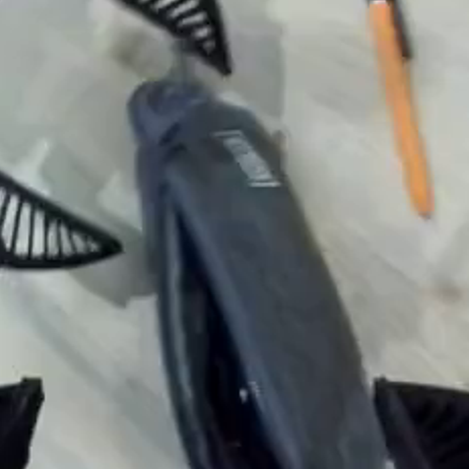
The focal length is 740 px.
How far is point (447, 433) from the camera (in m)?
0.134
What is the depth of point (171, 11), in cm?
32.8
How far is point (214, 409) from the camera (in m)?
0.342
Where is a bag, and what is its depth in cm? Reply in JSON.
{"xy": [256, 321], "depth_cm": 31.3}
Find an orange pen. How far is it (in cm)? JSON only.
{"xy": [398, 98], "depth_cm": 37.8}
